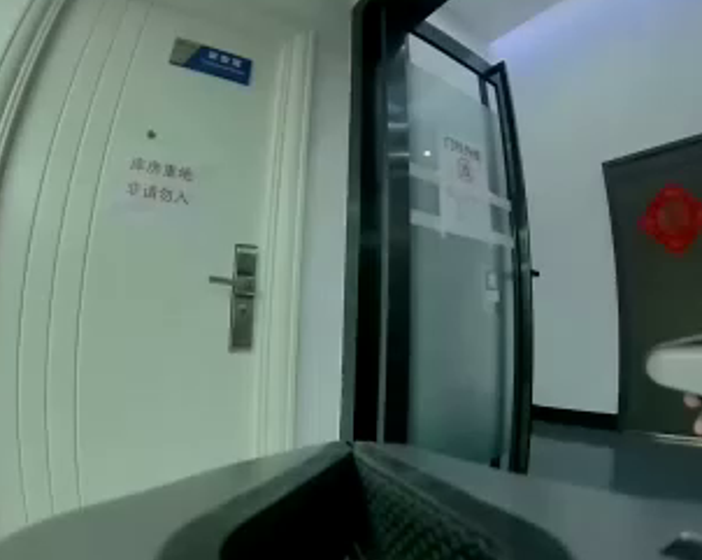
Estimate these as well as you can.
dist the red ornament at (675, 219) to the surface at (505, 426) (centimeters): 293
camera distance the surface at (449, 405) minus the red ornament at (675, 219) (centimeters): -133
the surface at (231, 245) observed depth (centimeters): 110
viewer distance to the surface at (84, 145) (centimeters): 86
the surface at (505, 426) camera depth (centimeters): 147
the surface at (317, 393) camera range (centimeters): 117
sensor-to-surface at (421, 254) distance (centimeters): 128
